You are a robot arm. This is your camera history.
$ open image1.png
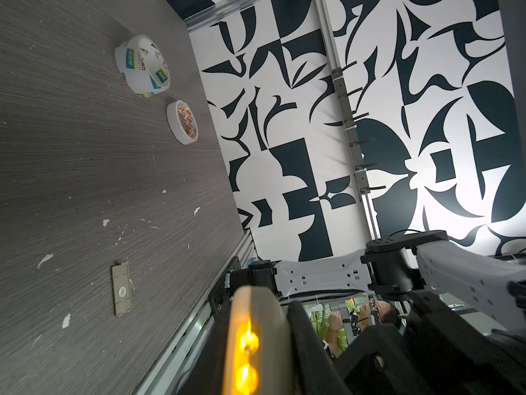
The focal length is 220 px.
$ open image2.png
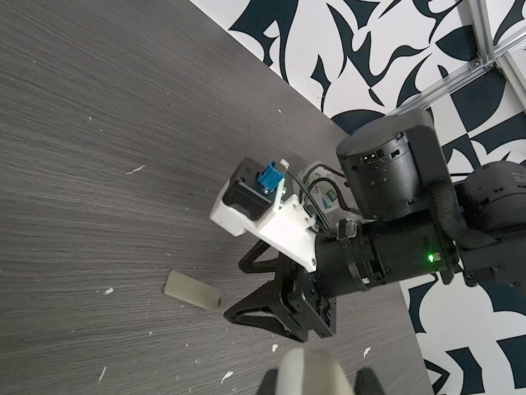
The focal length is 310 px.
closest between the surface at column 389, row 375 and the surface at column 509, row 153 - The surface at column 389, row 375.
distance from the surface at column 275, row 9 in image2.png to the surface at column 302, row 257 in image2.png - 53.0 centimetres.
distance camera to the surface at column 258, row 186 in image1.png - 83.5 centimetres.
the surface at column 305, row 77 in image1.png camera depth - 74.6 centimetres.
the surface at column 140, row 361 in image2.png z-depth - 26.3 centimetres.
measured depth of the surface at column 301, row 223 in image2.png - 24.8 centimetres.
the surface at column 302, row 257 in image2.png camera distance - 24.1 centimetres.
